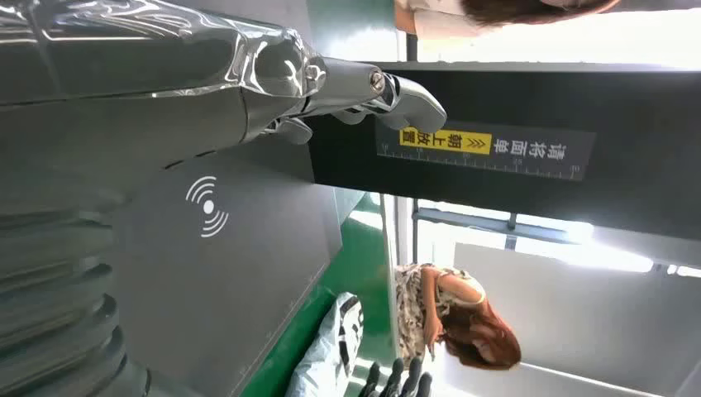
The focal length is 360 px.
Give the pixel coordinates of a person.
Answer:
[462, 327]

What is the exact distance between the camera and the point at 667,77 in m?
0.235
